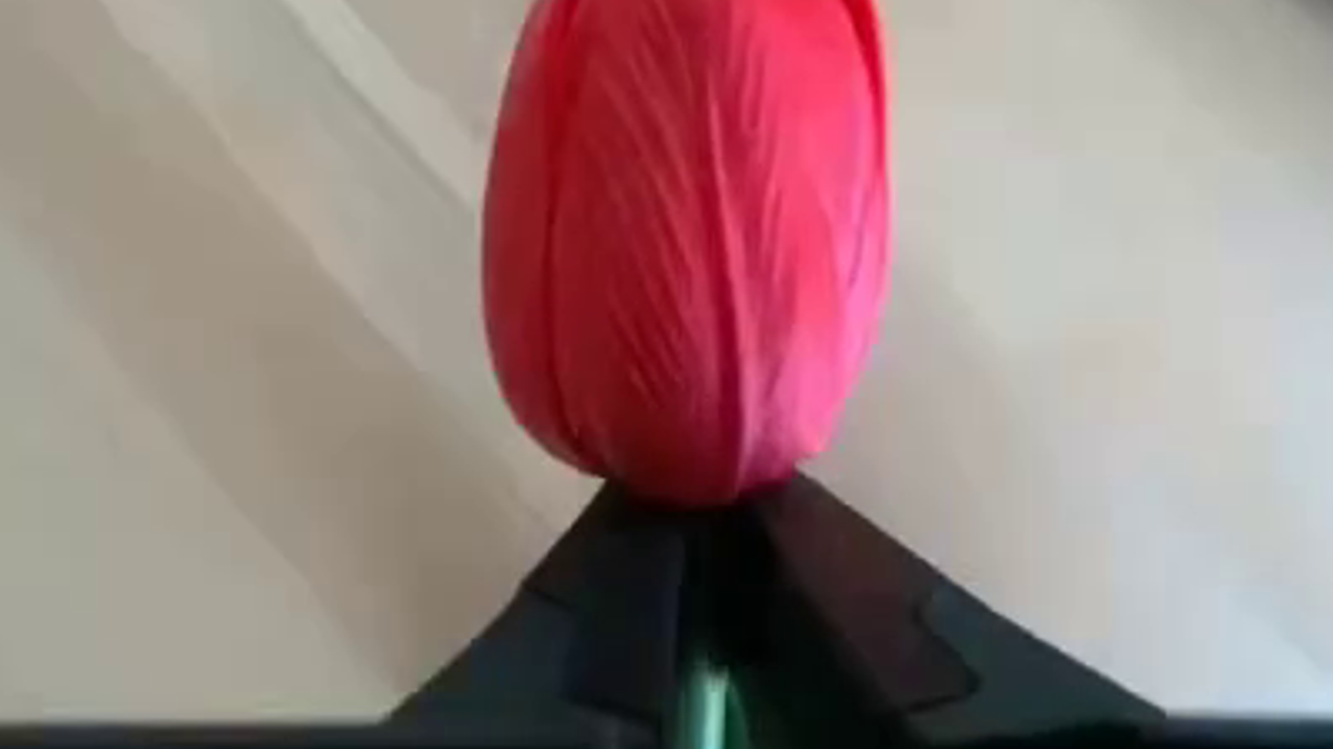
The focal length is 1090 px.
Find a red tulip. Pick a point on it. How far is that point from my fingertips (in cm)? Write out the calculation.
Where the fingertips would meet: pixel (678, 507), depth ≈ 10.9 cm
Red tulip: pixel (686, 198), depth ≈ 8.9 cm
Ahead = object depth - fingertip depth = 8.9 - 10.9 = -2.0 cm
Right of the fingertips ≈ -0.1 cm
Down from the fingertips ≈ -2.9 cm
Distance = √(ahead² + right² + down²) = √((-2.0)² + (-0.1)² + (-2.9)²) = 3.5 cm
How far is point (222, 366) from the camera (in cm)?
25.8
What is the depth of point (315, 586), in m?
0.25
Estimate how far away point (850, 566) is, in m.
0.08
